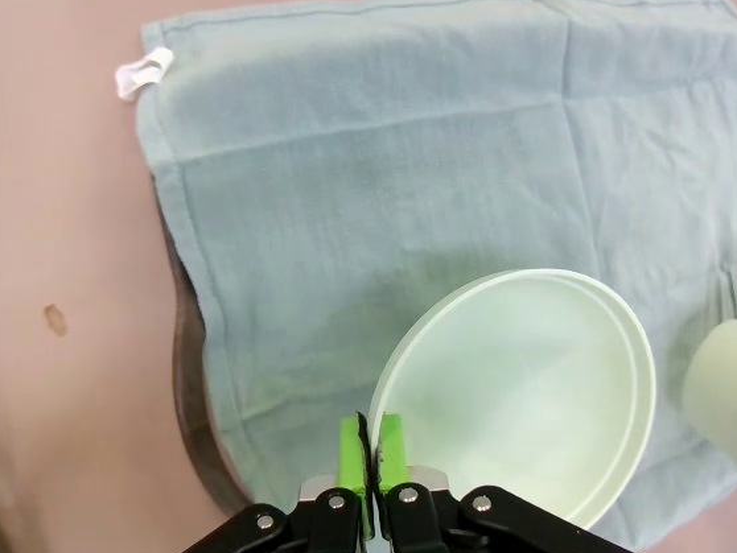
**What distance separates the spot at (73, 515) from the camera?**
around 18.7 centimetres

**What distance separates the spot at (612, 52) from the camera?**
around 21.5 centimetres

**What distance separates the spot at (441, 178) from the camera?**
around 21.0 centimetres

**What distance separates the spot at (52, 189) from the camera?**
around 17.3 centimetres

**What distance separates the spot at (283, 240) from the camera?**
around 19.4 centimetres

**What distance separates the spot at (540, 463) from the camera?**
around 17.7 centimetres

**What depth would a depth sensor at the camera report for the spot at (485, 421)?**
around 17.5 centimetres

